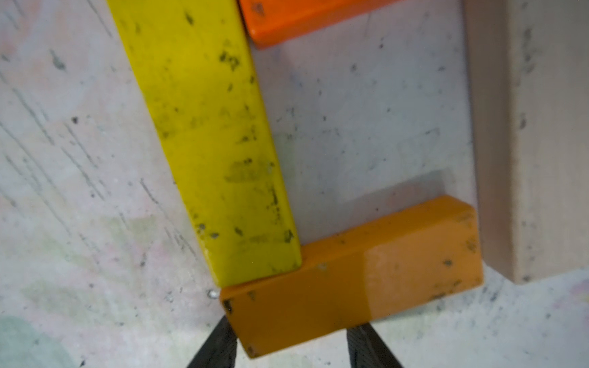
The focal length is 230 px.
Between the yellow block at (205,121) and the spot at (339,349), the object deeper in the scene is the spot at (339,349).
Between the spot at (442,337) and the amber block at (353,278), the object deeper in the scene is the spot at (442,337).
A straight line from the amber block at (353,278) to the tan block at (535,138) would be 64 mm long.
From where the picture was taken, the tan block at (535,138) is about 68 mm away.
